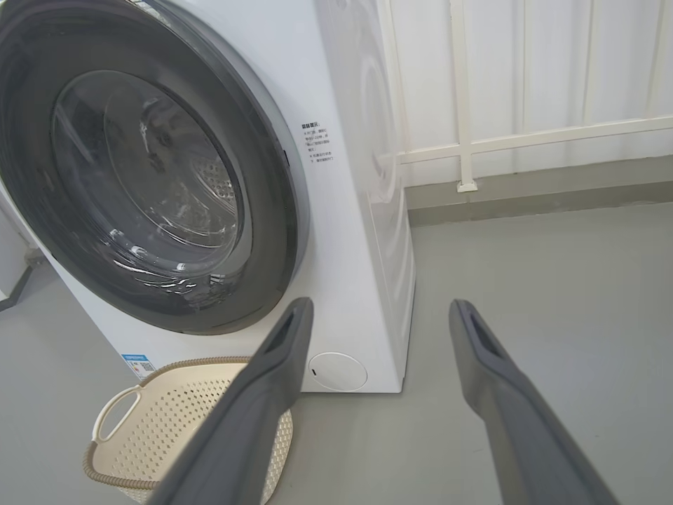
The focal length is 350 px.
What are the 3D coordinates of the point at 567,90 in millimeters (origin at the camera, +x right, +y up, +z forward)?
(716, 506, 993)

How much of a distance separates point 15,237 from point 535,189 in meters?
2.071

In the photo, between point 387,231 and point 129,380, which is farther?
point 129,380

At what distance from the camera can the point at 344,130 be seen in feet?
1.307

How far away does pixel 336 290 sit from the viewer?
509mm

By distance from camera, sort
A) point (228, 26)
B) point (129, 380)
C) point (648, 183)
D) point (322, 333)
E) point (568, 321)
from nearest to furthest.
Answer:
point (228, 26) → point (322, 333) → point (568, 321) → point (129, 380) → point (648, 183)

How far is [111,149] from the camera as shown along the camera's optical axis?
1.789ft

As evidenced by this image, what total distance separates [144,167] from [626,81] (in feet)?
4.220

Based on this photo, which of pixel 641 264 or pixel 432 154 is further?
pixel 432 154

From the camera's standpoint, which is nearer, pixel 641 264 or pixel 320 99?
pixel 320 99

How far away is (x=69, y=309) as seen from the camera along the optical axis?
1230 mm

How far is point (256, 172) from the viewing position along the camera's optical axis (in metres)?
0.403

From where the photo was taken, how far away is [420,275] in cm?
95.1

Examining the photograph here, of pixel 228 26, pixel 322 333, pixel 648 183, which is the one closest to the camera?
pixel 228 26

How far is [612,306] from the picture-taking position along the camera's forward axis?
66.2cm

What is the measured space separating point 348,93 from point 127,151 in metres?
0.343

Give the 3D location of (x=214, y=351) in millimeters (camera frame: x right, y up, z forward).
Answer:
(-219, -178, 646)

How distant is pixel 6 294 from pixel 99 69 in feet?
4.528

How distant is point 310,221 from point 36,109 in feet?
1.267

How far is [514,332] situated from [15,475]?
102.8cm

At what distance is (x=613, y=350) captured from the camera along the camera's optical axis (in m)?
0.569

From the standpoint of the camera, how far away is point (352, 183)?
1.380 feet

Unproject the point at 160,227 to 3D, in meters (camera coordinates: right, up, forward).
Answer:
(-0.288, 0.041, 0.595)
